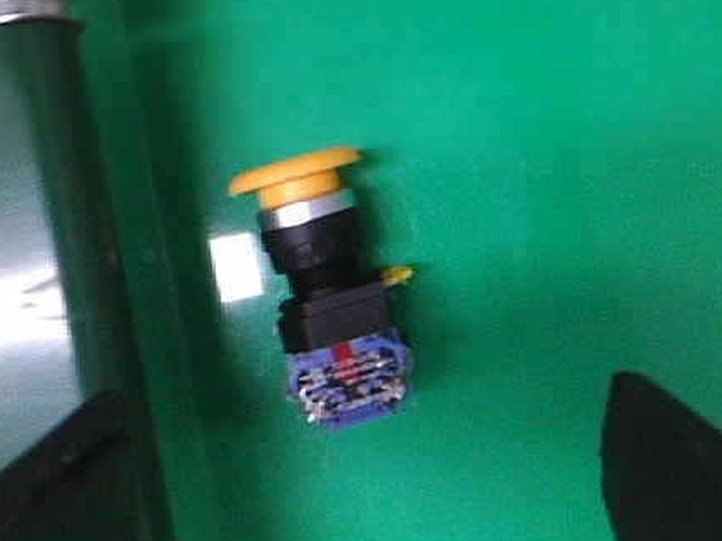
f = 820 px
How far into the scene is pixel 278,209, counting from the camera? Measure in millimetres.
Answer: approx. 223 mm
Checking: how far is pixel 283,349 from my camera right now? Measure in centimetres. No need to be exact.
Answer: approx. 25 cm
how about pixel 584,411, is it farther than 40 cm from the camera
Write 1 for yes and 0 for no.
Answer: 0
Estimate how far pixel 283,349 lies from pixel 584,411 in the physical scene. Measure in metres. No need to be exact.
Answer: approx. 0.09 m
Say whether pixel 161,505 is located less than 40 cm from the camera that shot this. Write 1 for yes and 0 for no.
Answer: 1
